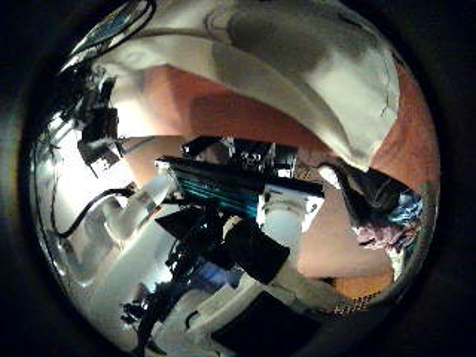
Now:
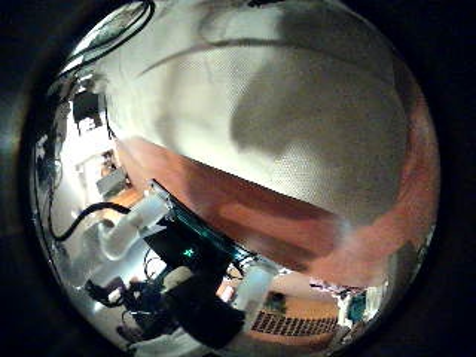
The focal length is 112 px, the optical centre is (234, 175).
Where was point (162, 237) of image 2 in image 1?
[174, 218]
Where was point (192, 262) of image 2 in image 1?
[203, 231]
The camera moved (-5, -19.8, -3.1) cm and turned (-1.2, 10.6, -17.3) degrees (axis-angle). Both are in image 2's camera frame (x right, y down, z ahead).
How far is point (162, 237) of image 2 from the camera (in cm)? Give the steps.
In image 1: (174, 218)
Lens distortion: too large to triangulate
Depth by eye ≈ 41.7 cm
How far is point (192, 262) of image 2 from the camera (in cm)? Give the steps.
In image 1: (203, 231)
Lens distortion: too large to triangulate
Depth by eye ≈ 33.9 cm
